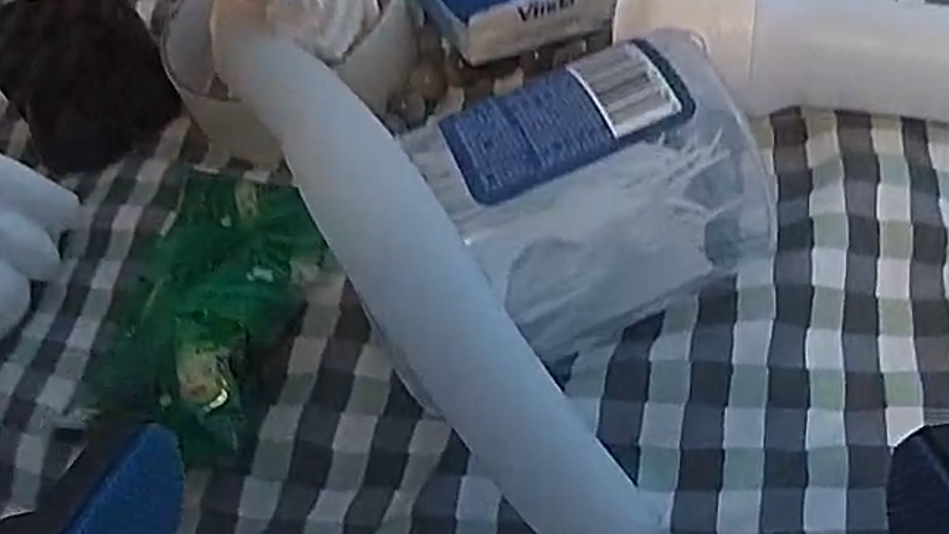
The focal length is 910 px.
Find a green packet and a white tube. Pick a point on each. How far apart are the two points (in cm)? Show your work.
Green packet: at (215, 286), depth ≈ 21.4 cm
White tube: at (387, 233), depth ≈ 16.6 cm
Gap in the image plane ≈ 5.5 cm
Depth gap = 21.4 − 16.6 = 4.8 cm
Distance = √(gap in the image plane² + depth gap²) = √(5.5² + 4.8²) = 7.3 cm
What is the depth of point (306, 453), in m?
0.205
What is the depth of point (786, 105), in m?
0.239
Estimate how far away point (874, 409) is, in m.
0.191
